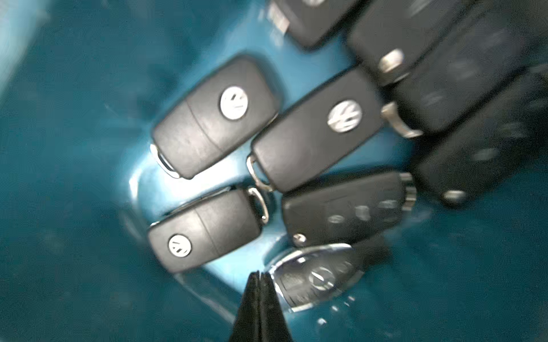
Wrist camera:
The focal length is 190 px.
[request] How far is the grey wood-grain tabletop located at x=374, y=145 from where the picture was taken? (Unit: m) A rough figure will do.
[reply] I don't see the grey wood-grain tabletop anywhere in the frame.
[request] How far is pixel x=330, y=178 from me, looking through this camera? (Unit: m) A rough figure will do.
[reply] ~0.09 m
